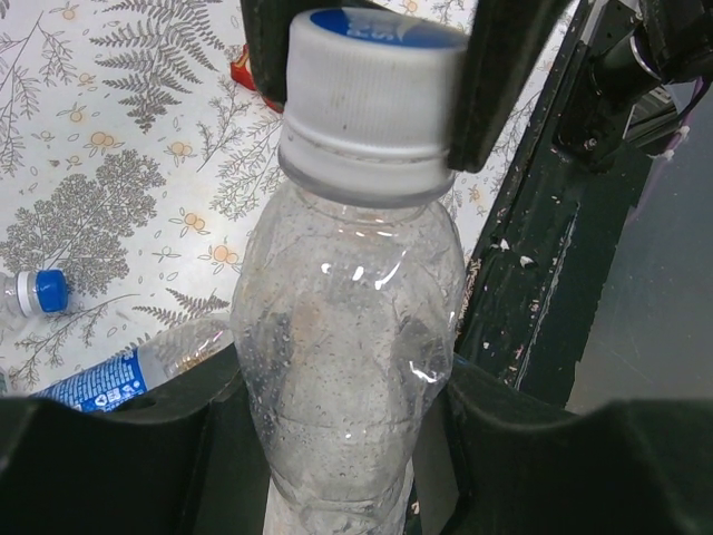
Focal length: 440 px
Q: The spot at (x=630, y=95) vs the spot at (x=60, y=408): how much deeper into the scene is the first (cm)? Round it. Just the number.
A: 40
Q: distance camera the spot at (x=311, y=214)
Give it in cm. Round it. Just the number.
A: 8
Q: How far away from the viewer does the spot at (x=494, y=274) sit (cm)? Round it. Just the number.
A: 41
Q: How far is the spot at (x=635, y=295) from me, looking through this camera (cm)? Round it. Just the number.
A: 44
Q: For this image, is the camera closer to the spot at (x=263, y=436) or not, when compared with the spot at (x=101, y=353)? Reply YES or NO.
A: YES
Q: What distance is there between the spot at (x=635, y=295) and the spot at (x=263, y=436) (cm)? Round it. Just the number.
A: 47
